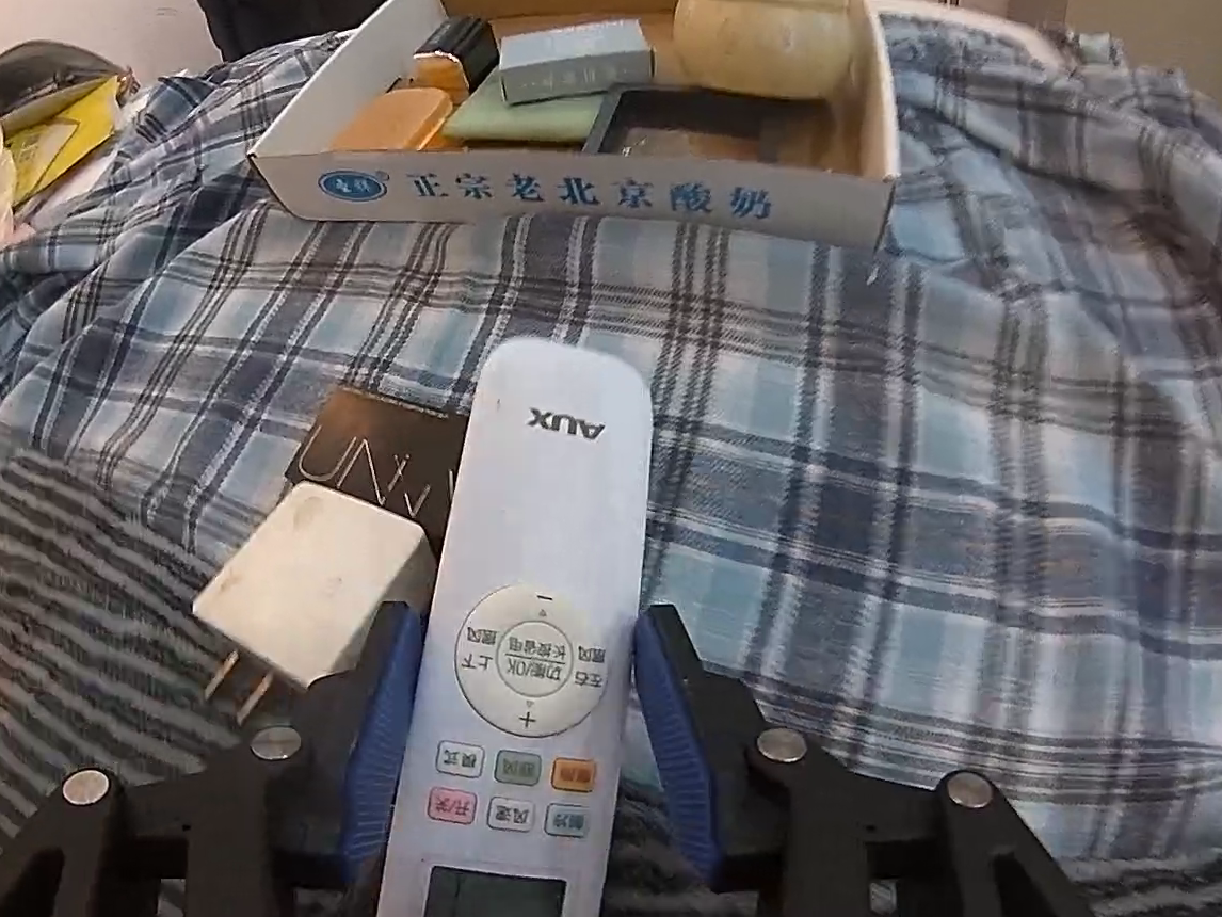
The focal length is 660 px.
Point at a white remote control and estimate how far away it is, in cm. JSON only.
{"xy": [513, 757], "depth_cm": 10.6}
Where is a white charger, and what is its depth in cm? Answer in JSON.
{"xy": [306, 584], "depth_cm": 14.8}
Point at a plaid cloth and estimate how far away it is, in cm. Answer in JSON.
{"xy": [1016, 497], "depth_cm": 13.8}
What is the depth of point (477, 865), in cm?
9.7
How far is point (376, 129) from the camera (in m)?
0.253
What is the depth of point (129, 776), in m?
0.121
